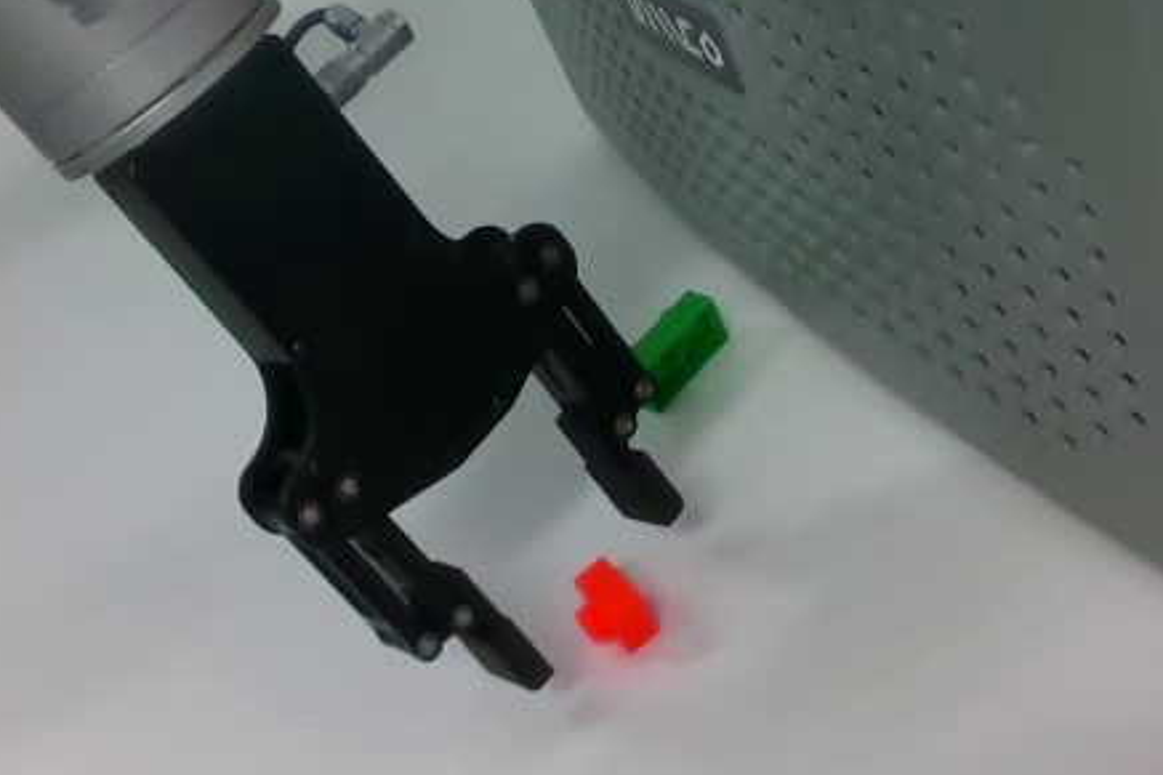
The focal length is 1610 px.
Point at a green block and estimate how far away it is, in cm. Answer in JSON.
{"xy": [682, 342], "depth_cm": 42.8}
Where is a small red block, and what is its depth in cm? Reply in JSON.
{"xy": [616, 608], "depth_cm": 37.0}
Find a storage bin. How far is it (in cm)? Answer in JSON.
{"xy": [983, 97], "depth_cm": 26.9}
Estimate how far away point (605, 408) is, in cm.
36.6
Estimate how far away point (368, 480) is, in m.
0.318
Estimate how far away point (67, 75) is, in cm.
28.3
